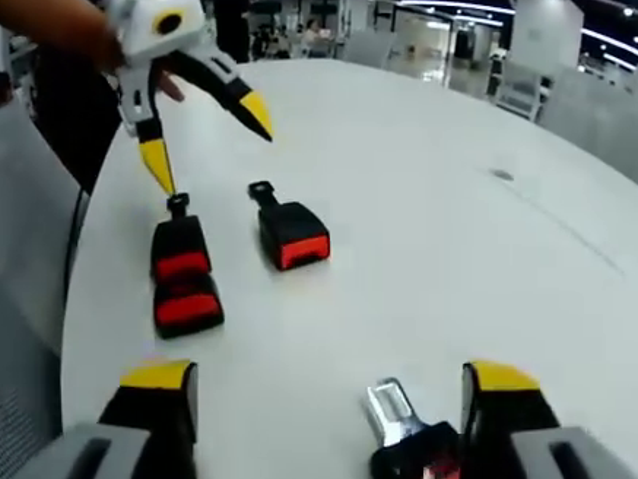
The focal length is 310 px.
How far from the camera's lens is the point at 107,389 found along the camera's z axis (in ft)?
0.527

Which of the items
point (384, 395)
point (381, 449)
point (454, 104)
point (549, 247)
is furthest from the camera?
point (454, 104)

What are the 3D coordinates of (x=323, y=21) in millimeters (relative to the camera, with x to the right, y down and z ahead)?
(96, -4500, 5212)

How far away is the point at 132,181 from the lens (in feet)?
1.285

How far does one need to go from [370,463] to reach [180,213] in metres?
0.302

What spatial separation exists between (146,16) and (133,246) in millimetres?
223

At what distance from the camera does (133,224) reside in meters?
0.312

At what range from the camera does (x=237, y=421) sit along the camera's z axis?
0.525ft

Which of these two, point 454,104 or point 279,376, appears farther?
point 454,104

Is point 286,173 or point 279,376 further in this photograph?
point 286,173

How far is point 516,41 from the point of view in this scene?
11.685ft

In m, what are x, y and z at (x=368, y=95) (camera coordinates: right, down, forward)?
(0.146, -0.419, 0.824)

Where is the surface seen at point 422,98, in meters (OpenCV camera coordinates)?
(0.331, -0.447, 0.870)

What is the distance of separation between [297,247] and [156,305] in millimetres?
120

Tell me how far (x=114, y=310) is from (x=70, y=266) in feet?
0.429

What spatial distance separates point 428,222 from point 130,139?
0.597 meters

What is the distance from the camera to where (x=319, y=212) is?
33.7 centimetres

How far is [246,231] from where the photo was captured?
30.6cm

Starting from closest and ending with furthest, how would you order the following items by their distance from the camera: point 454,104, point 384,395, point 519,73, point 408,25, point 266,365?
point 384,395, point 266,365, point 454,104, point 519,73, point 408,25

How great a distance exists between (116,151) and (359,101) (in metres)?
0.611

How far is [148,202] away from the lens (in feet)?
1.139

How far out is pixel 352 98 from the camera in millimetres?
784
